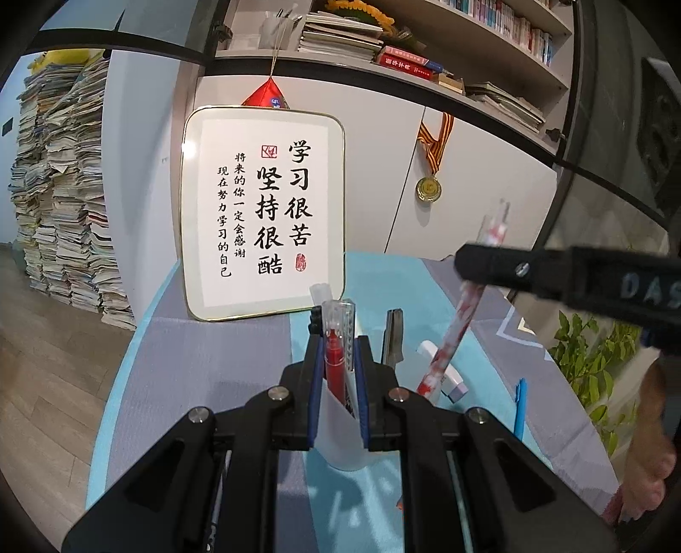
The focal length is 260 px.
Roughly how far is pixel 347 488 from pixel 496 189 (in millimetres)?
740

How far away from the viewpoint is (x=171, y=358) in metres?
0.21

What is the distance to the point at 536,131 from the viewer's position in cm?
60.0

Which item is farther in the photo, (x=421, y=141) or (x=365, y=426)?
(x=421, y=141)

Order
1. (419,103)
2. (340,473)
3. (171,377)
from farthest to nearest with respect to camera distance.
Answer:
(419,103)
(171,377)
(340,473)

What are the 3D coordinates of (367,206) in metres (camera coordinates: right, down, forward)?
(0.062, -0.172, 0.610)

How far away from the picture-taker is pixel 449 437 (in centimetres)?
6.3

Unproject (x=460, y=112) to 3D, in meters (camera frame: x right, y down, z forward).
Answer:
(0.292, -0.407, 0.502)

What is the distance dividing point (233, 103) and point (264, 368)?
525mm

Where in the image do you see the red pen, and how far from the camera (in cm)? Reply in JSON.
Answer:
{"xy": [333, 362], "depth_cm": 11.2}

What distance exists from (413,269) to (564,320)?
1.562 feet

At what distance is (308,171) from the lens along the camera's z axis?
0.28 meters

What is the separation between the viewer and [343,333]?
0.380 ft

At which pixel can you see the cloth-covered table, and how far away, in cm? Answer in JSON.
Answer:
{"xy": [213, 362], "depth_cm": 22.2}

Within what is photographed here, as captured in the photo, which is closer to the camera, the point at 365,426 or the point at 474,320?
the point at 365,426

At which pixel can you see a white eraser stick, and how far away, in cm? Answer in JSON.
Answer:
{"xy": [450, 378], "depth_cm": 23.8}

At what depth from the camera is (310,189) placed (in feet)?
0.94

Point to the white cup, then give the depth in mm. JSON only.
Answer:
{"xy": [341, 438], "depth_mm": 137}

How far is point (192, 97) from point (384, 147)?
459 mm

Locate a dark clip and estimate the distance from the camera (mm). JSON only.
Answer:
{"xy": [394, 336], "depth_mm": 159}

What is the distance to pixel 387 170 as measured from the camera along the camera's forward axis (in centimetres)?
56.3

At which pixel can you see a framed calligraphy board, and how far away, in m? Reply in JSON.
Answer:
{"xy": [264, 213], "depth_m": 0.268}

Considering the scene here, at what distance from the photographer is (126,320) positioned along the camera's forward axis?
737 mm
